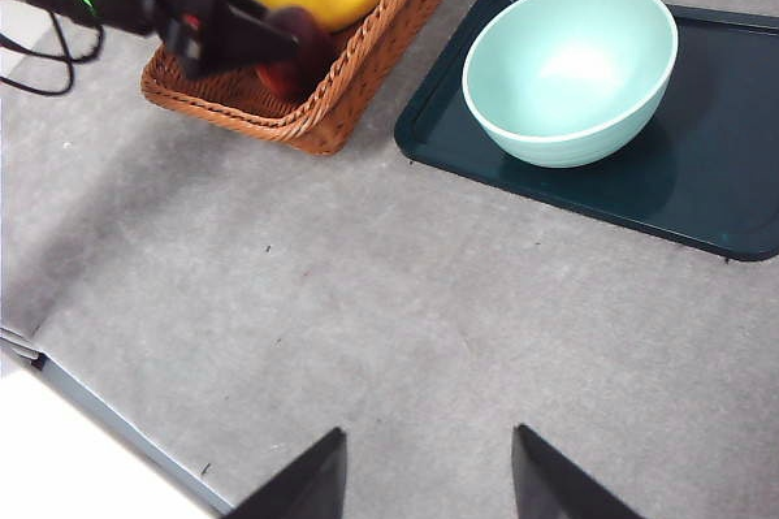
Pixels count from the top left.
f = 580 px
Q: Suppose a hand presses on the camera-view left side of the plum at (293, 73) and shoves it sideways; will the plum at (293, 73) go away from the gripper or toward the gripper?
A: toward the gripper
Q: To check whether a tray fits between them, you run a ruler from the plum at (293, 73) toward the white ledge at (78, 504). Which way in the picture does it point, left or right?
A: left
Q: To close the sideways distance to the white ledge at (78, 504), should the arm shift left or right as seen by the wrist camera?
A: left
